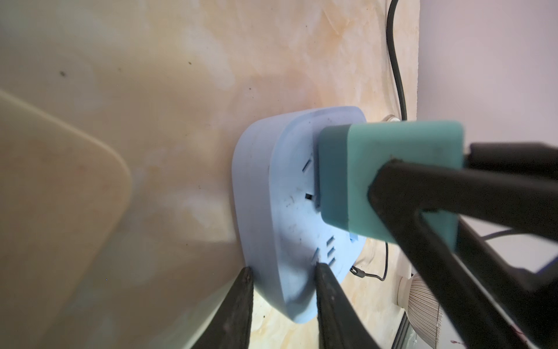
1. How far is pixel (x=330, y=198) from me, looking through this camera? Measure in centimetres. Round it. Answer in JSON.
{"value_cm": 8}
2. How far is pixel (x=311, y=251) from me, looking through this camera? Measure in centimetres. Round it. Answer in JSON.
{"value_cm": 9}
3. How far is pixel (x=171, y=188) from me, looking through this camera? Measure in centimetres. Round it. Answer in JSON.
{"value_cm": 7}
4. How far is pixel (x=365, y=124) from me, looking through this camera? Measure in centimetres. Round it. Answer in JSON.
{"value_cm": 7}
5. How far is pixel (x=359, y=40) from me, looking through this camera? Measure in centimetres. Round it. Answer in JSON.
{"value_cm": 19}
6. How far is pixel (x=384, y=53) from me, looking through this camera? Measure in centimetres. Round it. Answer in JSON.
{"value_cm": 24}
